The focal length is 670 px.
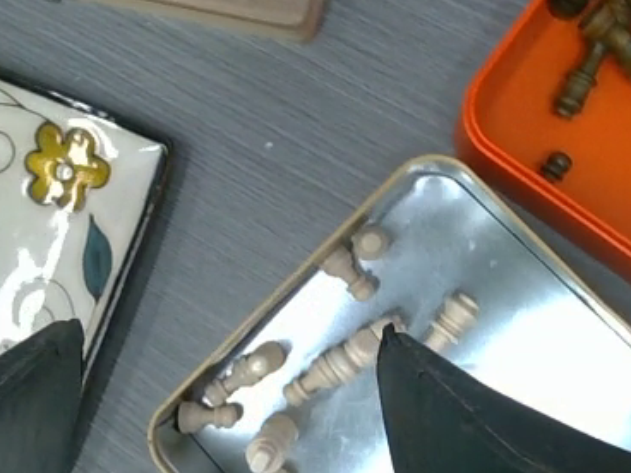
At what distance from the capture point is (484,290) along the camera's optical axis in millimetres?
321

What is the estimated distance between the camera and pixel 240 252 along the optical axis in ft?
1.114

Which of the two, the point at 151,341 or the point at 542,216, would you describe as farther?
the point at 151,341

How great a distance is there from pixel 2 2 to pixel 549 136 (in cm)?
29.7

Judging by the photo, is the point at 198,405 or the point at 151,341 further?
the point at 151,341

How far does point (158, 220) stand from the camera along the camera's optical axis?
0.346 m

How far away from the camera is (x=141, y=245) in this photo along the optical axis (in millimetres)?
346

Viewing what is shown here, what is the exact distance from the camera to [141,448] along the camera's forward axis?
0.341 meters

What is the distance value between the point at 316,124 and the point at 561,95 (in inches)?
4.40

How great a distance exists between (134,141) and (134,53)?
2.15 inches

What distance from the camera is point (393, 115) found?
0.334m

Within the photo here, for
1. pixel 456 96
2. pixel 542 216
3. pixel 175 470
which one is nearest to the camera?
pixel 175 470

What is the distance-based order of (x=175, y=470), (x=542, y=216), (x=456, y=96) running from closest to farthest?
(x=175, y=470) < (x=542, y=216) < (x=456, y=96)

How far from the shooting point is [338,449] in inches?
12.80

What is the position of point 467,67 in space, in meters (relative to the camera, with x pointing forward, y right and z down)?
(0.330, 0.071, -0.080)

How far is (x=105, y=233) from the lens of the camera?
33.1 cm

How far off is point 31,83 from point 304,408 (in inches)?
8.99

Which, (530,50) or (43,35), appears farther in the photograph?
(43,35)

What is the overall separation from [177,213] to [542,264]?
178mm

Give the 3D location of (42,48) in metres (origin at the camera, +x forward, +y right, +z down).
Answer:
(0.358, -0.151, -0.104)

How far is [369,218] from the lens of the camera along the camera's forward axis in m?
0.313

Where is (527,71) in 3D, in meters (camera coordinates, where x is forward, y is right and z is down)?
(0.325, 0.097, -0.076)

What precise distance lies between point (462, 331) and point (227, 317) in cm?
11.4
